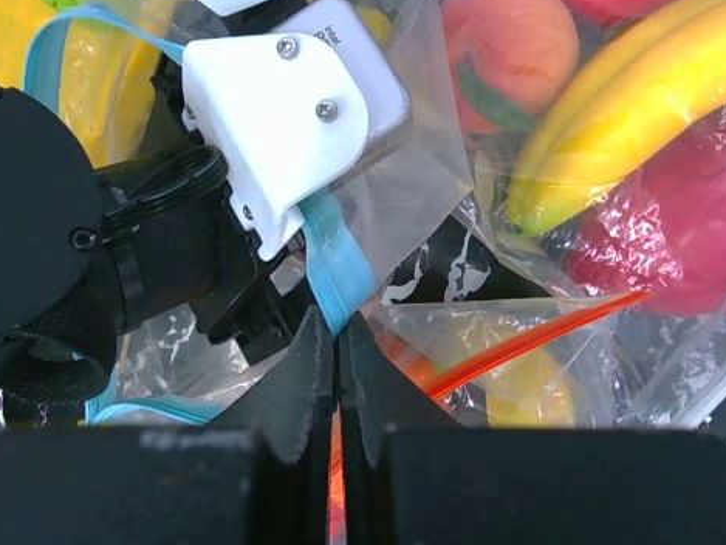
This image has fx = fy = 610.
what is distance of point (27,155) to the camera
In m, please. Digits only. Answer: 0.135
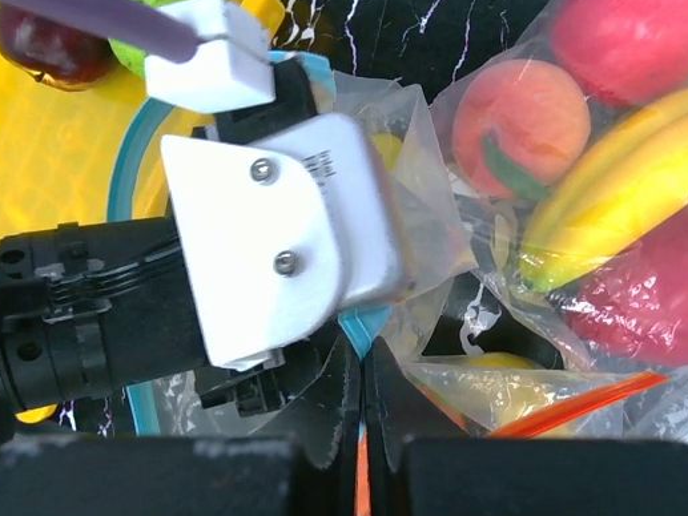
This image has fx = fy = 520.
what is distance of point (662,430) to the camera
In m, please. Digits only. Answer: 0.283
